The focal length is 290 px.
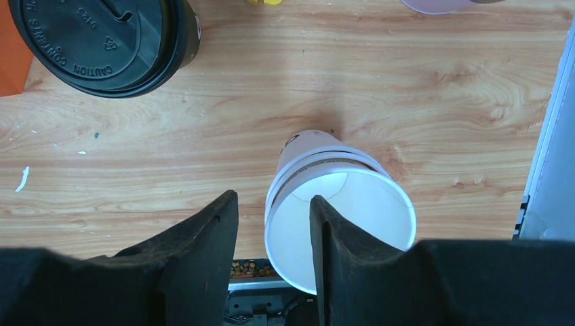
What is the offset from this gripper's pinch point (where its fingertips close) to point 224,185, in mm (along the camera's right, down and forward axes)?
(-58, 7, 161)

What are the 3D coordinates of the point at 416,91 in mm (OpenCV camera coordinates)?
(131, -69, 287)

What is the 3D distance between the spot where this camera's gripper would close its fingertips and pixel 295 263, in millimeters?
61

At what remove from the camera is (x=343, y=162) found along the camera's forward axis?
0.559 feet

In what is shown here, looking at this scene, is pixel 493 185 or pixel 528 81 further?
pixel 493 185

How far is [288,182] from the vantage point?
17.5 centimetres

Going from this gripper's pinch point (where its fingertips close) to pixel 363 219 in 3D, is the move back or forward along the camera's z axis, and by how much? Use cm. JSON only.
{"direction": "forward", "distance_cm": 7.6}

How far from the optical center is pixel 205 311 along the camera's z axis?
85 millimetres

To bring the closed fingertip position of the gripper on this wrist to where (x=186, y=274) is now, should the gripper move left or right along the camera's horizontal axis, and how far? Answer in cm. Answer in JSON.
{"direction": "left", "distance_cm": 1.8}

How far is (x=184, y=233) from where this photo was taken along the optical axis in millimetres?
89

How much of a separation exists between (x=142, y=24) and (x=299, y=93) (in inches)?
6.32

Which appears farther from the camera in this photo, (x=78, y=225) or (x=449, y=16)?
(x=78, y=225)

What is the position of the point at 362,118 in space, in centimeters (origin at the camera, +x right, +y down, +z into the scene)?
(7.9, -4.3, 29.4)

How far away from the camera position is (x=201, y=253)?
82 millimetres

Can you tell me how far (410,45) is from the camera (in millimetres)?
273

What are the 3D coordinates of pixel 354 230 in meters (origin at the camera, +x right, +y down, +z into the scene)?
(0.022, 0.022, 0.092)

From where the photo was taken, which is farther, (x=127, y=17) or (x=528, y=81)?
(x=528, y=81)

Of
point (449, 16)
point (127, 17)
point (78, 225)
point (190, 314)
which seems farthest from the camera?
point (78, 225)

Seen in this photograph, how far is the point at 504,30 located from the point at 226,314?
429mm

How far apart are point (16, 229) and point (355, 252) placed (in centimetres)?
39.9

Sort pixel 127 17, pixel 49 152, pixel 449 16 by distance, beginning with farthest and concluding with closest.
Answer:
1. pixel 49 152
2. pixel 449 16
3. pixel 127 17

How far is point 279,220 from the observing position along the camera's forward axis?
0.199 m

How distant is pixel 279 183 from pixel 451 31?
0.227 m

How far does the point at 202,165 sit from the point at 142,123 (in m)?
0.070

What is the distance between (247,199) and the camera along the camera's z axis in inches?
12.49

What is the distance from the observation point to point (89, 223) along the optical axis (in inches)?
12.53

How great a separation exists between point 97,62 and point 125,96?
0.022 m
